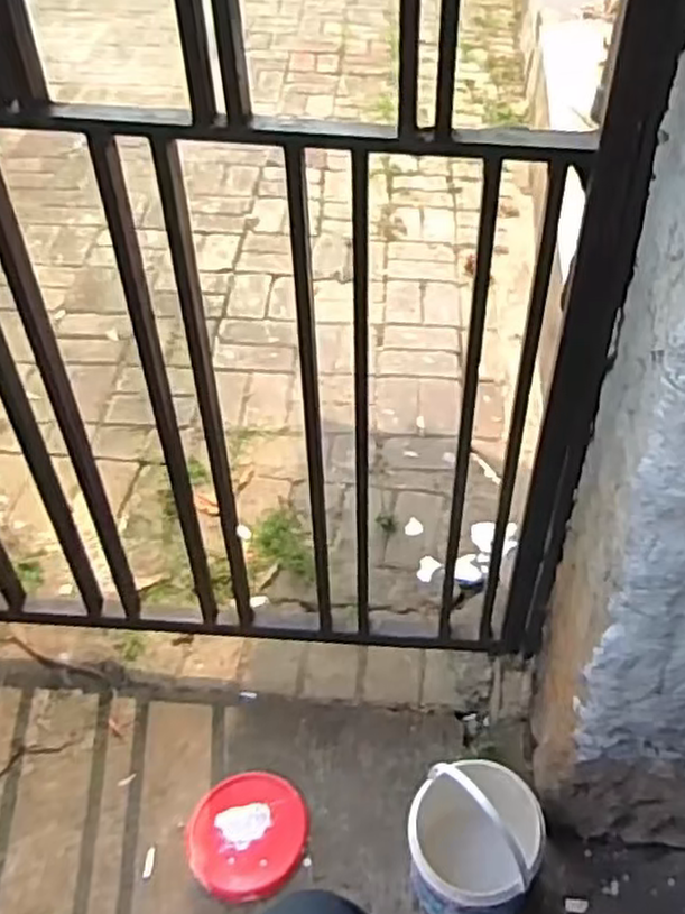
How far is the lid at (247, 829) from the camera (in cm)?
125.9
